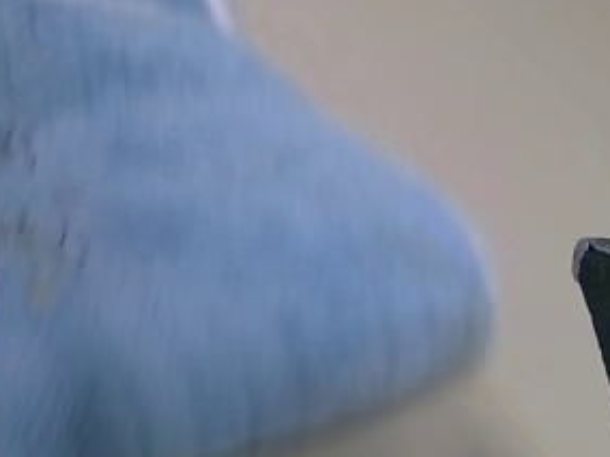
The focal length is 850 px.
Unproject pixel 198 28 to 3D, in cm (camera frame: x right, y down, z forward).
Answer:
(-3.3, -6.2, 25.9)

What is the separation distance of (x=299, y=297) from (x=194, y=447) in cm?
4.5

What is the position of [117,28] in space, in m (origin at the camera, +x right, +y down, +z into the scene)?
(-0.054, -0.058, 0.240)

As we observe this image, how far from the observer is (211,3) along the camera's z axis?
27.6 cm

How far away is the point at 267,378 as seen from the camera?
17.0 centimetres

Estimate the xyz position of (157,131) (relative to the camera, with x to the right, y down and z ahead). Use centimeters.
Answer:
(-3.7, -2.4, 21.1)

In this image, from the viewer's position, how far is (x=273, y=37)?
289mm

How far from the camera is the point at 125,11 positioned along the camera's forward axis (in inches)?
9.78

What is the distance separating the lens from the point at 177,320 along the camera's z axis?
0.168 metres

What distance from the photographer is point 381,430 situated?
0.175 metres

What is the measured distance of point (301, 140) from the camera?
0.235 metres

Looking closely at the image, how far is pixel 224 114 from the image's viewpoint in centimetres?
22.9

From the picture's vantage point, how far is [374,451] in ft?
0.563
